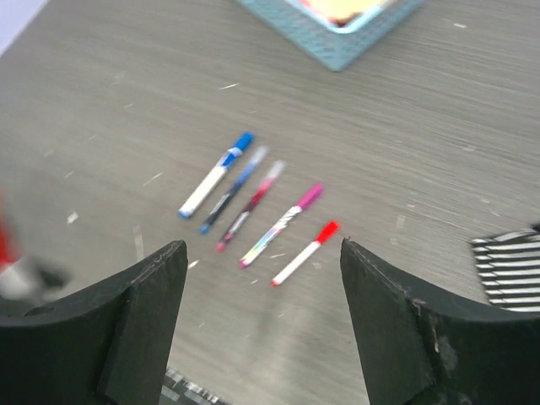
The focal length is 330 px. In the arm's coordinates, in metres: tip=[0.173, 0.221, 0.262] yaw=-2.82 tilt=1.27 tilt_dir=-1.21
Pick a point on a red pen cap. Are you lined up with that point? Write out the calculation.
Red pen cap: at (332, 225)
Where the gripper would land, going straight down: (289, 304)
Offset right in the picture ≈ 0.055 m
Offset up in the picture ≈ 0.088 m
Picture right, in the arm's axes = (cos(yaw), sin(yaw)) = (cos(-2.82), sin(-2.82)) = (-0.949, -0.316)
Picture up, in the arm's axes = (-sin(yaw), cos(yaw)) = (0.316, -0.949)
Move = offset right × picture right + offset up × picture up = 0.055 × (-0.949, -0.316) + 0.088 × (0.316, -0.949) = (-0.024, -0.101) m
Target = tip + move = (0.173, 0.221) + (-0.024, -0.101) = (0.149, 0.120) m
Distance to move = √((-0.024)² + (-0.101)²) = 0.104 m
Lined up (within 0.02 m)? 0.104 ≥ 0.02, so no
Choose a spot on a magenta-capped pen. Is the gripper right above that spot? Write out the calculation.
Magenta-capped pen: at (314, 193)
Where the gripper would land, going straight down: (289, 304)
Offset right in the picture ≈ 0.035 m
Offset up in the picture ≈ 0.132 m
Picture right, in the arm's axes = (cos(yaw), sin(yaw)) = (cos(-2.82), sin(-2.82)) = (-0.949, -0.316)
Picture up, in the arm's axes = (-sin(yaw), cos(yaw)) = (0.316, -0.949)
Move = offset right × picture right + offset up × picture up = 0.035 × (-0.949, -0.316) + 0.132 × (0.316, -0.949) = (0.008, -0.136) m
Target = tip + move = (0.173, 0.221) + (0.008, -0.136) = (0.181, 0.085) m
Distance to move = √(0.008² + (-0.136)²) = 0.136 m
Lined up (within 0.02 m)? 0.136 ≥ 0.02, so no
